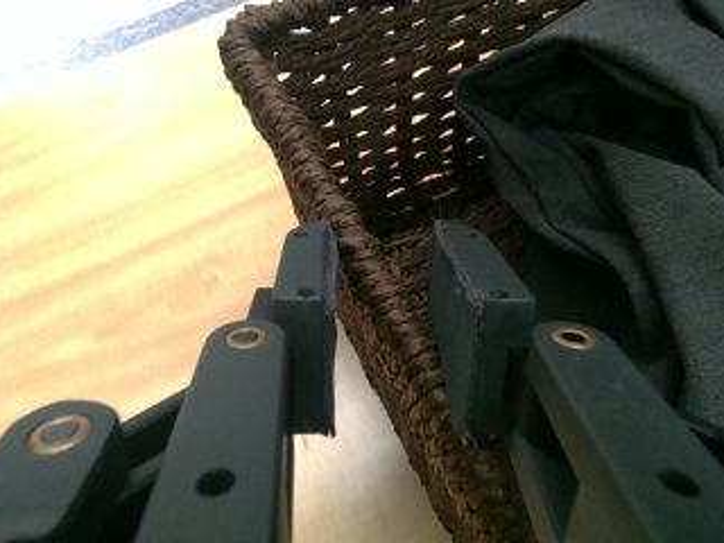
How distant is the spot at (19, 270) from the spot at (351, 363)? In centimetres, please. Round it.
19 centimetres

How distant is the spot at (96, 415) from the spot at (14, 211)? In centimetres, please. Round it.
28 centimetres

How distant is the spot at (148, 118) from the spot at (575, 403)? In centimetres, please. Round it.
31 centimetres

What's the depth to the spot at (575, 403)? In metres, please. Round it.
0.06 metres

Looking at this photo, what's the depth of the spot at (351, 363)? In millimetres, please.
217 millimetres

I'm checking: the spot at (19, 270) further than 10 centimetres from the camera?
yes

